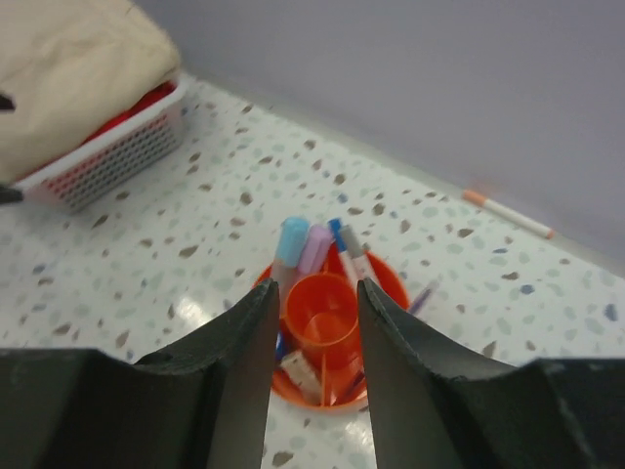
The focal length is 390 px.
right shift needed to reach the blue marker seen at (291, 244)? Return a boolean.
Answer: false
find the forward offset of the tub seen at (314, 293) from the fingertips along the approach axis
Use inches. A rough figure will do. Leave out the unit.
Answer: 4
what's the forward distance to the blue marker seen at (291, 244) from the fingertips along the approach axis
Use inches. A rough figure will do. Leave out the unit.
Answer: 5
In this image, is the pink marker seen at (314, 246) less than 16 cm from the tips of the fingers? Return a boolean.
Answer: false
